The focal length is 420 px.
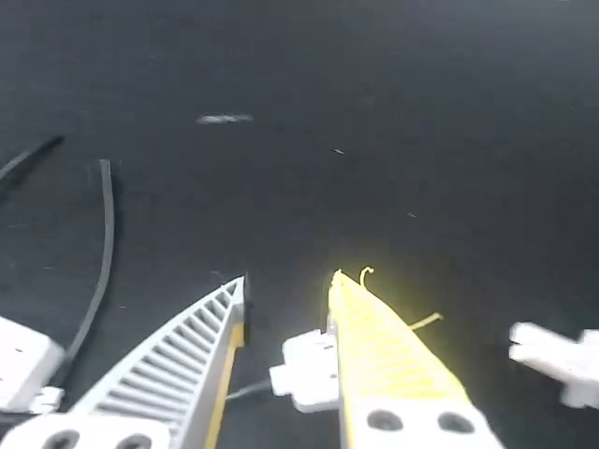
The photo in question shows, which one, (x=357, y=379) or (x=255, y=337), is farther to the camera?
(x=255, y=337)

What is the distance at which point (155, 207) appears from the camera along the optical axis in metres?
0.243

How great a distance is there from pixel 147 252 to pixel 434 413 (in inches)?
7.17

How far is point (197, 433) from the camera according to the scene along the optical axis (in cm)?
8.0

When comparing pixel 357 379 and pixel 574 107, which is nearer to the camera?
pixel 357 379

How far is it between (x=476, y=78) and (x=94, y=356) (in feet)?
1.055

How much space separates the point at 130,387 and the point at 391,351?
5.2 centimetres

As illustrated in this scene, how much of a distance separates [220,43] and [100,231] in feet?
0.636

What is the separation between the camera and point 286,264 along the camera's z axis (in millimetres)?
226

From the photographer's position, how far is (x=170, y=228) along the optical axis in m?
0.235

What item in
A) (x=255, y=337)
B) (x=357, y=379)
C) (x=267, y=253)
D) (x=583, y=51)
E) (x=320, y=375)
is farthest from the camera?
(x=583, y=51)

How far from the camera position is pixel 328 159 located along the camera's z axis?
27.3 cm

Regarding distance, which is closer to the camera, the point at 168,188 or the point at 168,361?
the point at 168,361

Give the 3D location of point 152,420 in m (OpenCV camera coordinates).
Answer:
(-0.024, 0.036, 0.075)

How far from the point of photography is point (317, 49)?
13.69 inches

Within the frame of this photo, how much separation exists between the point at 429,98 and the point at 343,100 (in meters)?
0.063

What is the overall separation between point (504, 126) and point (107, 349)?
28.4cm

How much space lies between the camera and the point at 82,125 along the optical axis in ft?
0.919

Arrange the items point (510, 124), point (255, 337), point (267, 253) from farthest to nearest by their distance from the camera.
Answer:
1. point (510, 124)
2. point (267, 253)
3. point (255, 337)

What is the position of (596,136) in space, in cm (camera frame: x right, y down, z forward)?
(21.5, -5.7, 29.7)

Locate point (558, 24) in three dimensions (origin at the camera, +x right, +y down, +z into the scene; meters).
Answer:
(0.245, -0.176, 0.386)

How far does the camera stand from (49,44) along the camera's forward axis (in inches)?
13.09

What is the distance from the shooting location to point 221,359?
3.85 inches
